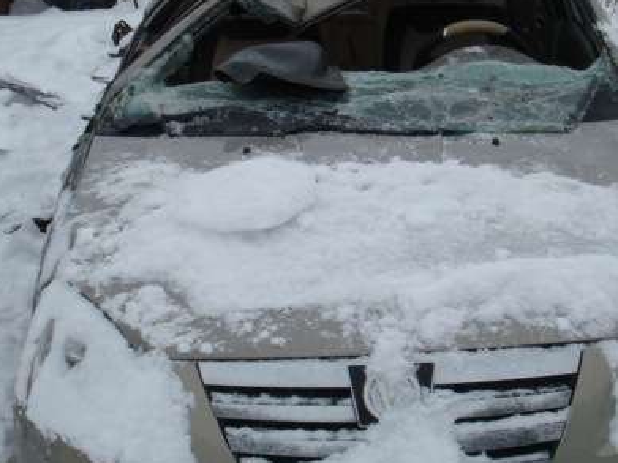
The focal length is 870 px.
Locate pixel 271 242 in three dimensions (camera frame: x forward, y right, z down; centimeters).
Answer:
(198, -9, 2)

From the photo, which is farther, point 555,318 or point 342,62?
point 342,62

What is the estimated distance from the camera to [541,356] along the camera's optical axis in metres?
1.68

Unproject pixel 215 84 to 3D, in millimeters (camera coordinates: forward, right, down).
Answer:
(2640, -283, -447)

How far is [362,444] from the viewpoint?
1.66m

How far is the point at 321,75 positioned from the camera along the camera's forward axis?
8.35ft

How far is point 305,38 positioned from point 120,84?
75 centimetres

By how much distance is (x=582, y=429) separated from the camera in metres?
1.65

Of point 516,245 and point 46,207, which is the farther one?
point 46,207

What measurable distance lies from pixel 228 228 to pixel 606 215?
881mm

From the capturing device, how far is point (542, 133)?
7.79 feet

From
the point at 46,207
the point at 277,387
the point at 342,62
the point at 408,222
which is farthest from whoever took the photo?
the point at 46,207

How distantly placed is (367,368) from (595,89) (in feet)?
4.38

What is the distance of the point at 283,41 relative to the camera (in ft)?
9.17

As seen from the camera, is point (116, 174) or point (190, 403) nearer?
point (190, 403)

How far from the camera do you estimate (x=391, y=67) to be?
3.29 metres

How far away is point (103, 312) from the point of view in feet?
6.12

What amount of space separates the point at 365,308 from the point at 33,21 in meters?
7.40

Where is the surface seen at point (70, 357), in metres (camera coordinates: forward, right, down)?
(1.84, -0.49, 0.26)

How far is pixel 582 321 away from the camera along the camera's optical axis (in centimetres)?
172

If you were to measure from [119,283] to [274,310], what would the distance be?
373 mm

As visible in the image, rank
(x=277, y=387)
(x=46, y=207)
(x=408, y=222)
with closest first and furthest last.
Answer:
(x=277, y=387)
(x=408, y=222)
(x=46, y=207)

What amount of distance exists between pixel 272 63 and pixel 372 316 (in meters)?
1.03
